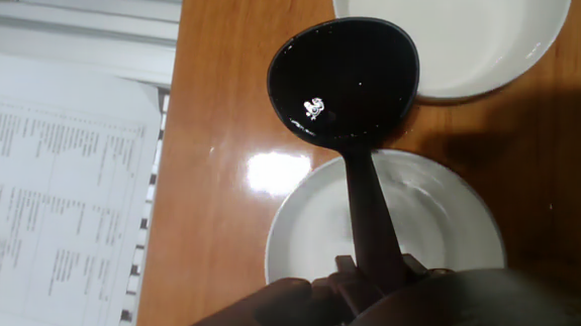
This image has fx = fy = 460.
Estimate how far from the lens pixel <495, 71> is. Report lengths in cm. -> Roughly 38.8 centimeters.
So is pixel <524, 65> further from the camera than 49 centimeters, would you say? Yes or no? -> No.
Work out how far pixel <495, 71> is from pixel <358, 80>. Report lengths in cm. -> Estimated: 20.8 centimeters.
Could you estimate how far pixel <515, 241> is from the camera? Report lengths in cm. -> I'd estimate 41.6 centimeters.
Which is nearer in depth, pixel <238, 189> or pixel <358, 80>? -> Closer: pixel <358, 80>
what is distance of pixel <422, 259> to the camera
Report lengths in cm. -> I'd say 41.0 centimeters.
Estimate, in the real 3D scene, the distance from pixel <238, 189> to pixel <515, 241>. Report lengths in cm. -> I get 26.1 centimeters.
Report the depth value at pixel <79, 194>. Report lengths in cm. -> Roughly 46.0 centimeters from the viewpoint.
